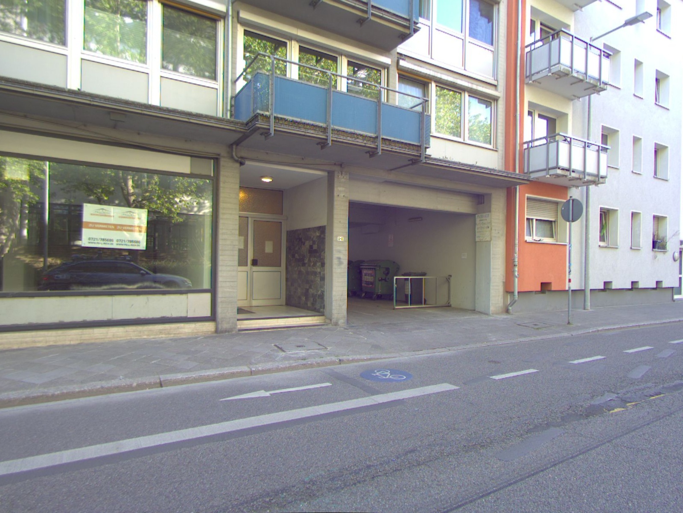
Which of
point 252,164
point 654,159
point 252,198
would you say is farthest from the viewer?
point 654,159

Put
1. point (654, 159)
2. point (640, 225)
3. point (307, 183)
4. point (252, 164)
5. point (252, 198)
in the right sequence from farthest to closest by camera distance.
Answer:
point (654, 159)
point (640, 225)
point (252, 198)
point (307, 183)
point (252, 164)

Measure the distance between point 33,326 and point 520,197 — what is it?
12.2 meters

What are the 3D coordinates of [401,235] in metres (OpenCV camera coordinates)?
(2.24, -0.76, 15.74)

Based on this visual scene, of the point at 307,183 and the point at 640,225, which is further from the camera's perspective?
the point at 640,225

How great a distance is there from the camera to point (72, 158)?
6937 millimetres

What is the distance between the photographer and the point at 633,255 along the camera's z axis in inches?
639

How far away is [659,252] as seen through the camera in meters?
17.3

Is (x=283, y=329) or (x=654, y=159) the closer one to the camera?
(x=283, y=329)

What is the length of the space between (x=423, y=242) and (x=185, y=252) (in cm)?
814

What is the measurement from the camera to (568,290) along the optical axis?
47.2 feet

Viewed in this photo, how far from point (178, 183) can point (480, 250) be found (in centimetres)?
846

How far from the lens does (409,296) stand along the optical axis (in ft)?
47.1

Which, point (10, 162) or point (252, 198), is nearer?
point (10, 162)

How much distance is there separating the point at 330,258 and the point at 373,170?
2308 mm

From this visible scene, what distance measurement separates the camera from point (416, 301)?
14.2 meters

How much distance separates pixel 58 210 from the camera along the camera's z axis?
16.6 meters

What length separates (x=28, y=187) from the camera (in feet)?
35.4

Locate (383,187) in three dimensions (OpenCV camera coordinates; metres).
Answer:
(1.10, -1.71, 10.94)

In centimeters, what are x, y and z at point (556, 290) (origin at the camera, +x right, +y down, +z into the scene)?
(706, 106, 1402)

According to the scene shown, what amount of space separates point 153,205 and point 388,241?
27.8 ft

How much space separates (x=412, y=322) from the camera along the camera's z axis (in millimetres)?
10119

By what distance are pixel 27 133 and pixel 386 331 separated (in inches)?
284
